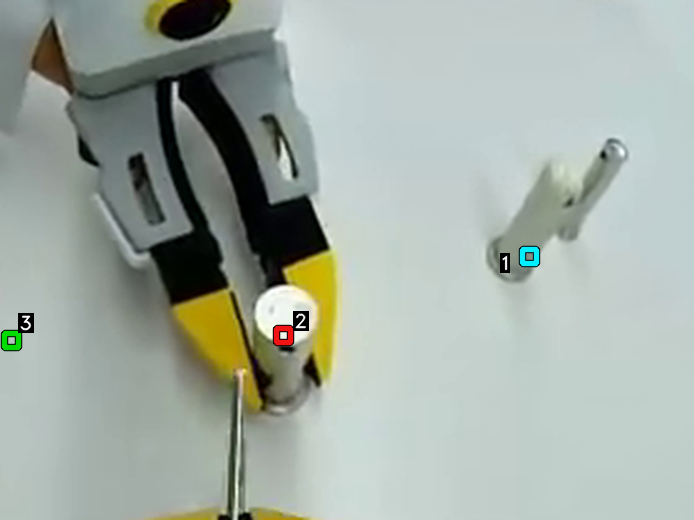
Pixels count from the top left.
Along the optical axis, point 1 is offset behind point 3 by 4.0 cm.
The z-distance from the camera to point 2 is 15.0 cm.
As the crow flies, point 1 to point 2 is 13.7 cm.
